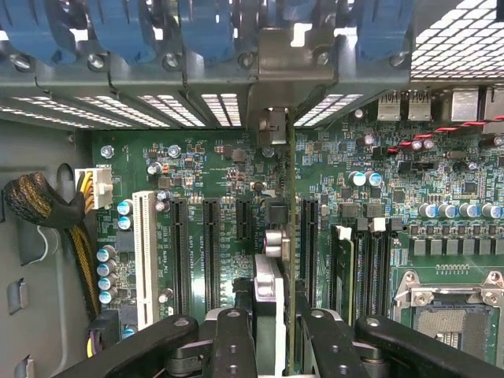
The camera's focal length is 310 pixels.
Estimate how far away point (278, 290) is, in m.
0.123
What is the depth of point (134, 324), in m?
0.199
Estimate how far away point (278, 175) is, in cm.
18.7
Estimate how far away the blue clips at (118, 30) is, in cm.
7.1
